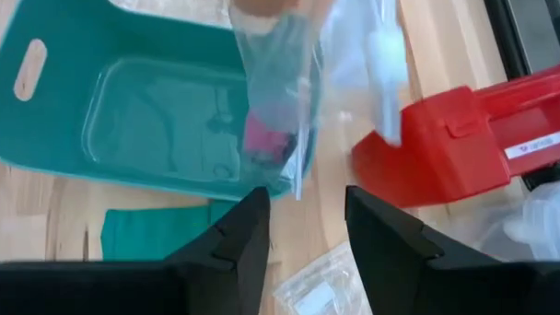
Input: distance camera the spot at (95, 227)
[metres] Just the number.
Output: 0.335
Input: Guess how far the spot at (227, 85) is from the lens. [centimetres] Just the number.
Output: 38.1
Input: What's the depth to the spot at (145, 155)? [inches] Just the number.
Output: 13.8
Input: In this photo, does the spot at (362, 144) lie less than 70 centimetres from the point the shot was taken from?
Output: Yes
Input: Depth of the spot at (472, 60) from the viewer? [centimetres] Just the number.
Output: 43.6
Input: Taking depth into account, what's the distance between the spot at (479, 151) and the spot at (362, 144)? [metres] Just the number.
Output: 0.121
